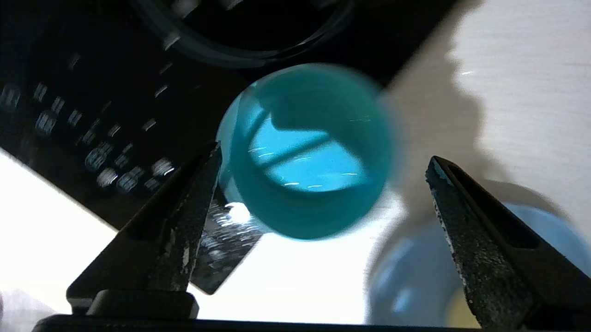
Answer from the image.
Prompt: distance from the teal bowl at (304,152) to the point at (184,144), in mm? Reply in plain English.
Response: About 95 millimetres apart.

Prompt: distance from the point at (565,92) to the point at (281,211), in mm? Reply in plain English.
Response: About 249 millimetres apart.

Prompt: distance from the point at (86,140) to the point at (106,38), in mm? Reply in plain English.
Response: About 80 millimetres apart.

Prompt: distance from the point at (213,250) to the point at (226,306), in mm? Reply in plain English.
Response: About 59 millimetres apart.

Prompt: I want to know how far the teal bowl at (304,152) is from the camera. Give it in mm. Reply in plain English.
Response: Roughly 219 millimetres.

